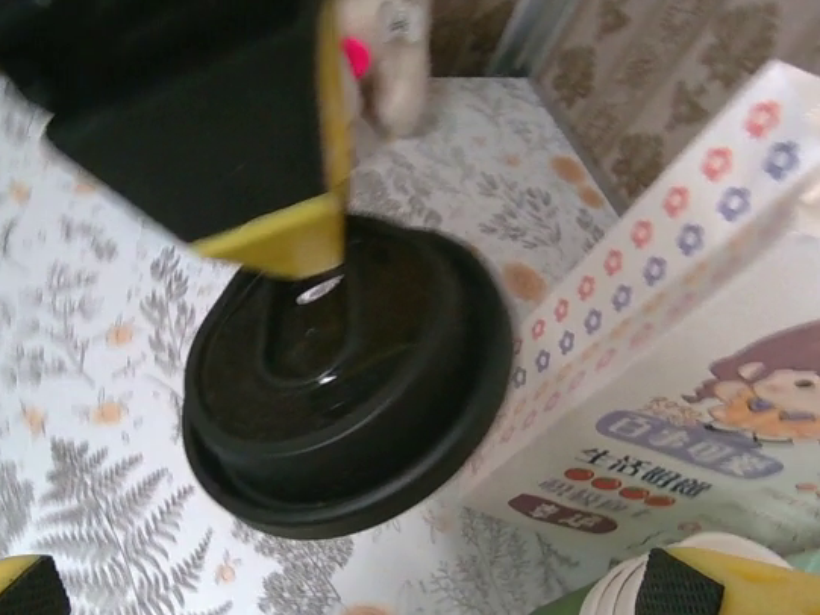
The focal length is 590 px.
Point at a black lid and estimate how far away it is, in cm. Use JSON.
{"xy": [346, 388], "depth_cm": 13.3}
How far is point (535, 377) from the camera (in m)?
0.367
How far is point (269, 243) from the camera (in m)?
0.133
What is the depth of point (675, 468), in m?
0.306
